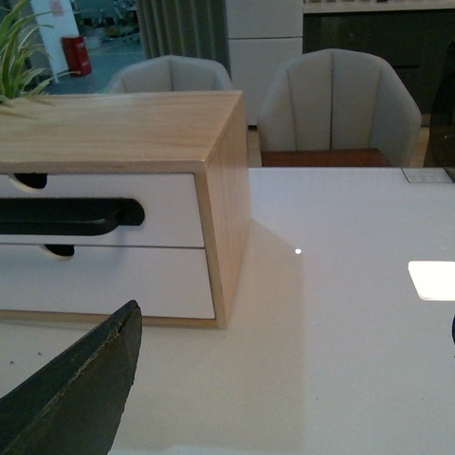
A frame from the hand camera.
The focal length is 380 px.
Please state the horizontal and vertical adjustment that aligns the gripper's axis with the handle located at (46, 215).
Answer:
211 millimeters to the left, 91 millimeters down
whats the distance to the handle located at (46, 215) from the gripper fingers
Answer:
325 millimeters
